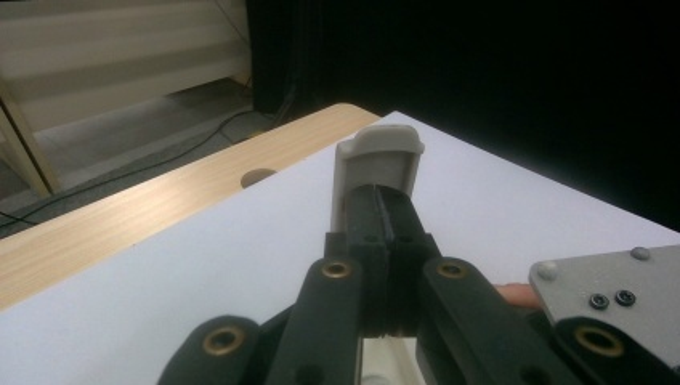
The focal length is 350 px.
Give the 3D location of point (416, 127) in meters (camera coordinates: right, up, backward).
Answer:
(0.111, 0.096, -0.510)

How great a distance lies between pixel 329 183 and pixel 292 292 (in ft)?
0.478

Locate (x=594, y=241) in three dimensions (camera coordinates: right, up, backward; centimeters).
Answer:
(26.2, -5.0, -35.6)

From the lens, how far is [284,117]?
5.087ft

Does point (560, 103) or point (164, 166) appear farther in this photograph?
point (164, 166)

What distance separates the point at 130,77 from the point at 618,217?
1.485 meters

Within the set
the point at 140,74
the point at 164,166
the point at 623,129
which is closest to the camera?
the point at 623,129

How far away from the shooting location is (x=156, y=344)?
23.5 cm

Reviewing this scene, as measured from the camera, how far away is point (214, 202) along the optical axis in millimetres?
379

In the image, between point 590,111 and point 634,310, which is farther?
point 590,111

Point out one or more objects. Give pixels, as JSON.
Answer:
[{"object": "lid", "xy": [377, 161]}]

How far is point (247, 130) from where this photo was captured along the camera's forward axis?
1.696m

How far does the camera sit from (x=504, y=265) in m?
0.321

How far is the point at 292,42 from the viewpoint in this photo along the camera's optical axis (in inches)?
54.28

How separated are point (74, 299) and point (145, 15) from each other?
129.4 centimetres

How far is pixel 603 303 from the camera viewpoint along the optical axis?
0.321 feet

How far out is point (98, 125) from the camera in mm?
1593

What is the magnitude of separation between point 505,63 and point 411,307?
85.6 cm
